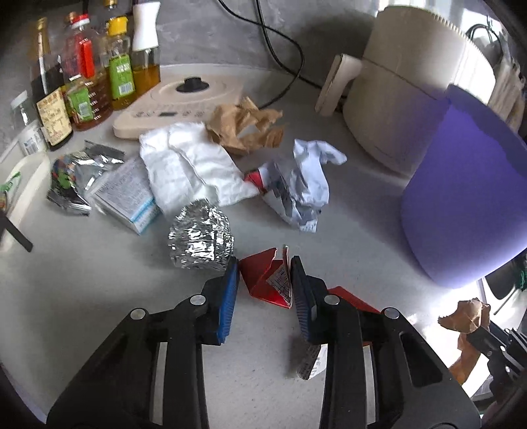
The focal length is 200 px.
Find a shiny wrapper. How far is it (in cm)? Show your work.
Position in the image: (200, 239)
Edge pixels: (199, 268), (203, 199)
Span in pixels = sqrt((203 - 199)^2 + (268 - 199)^2) = 69 px
True span: about 4.3 cm
Depth = focal length * true span / span in pixels = 200 * 4.3 / 69 = 12.5 cm
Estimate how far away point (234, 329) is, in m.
0.118
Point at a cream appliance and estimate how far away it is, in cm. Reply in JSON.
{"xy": [181, 99], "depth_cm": 25.2}
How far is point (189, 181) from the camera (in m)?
0.151
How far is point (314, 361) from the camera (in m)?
0.099
